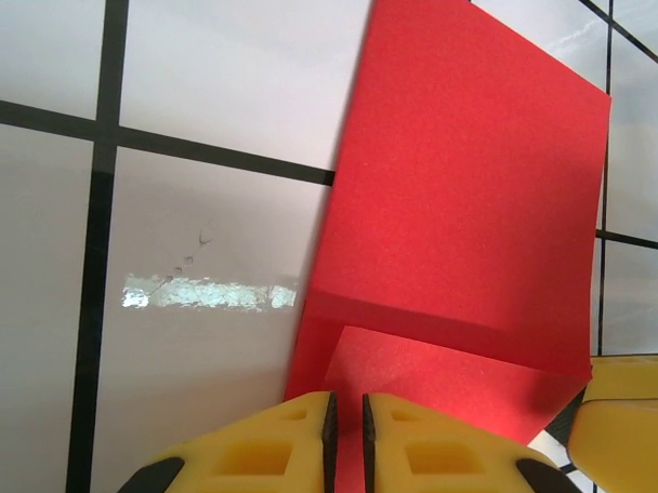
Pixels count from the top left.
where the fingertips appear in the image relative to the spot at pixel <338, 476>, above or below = above
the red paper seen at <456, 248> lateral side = right
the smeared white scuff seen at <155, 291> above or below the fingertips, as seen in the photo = above
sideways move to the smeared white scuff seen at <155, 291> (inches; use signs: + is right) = -1.6
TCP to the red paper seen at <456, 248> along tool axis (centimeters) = 5.4
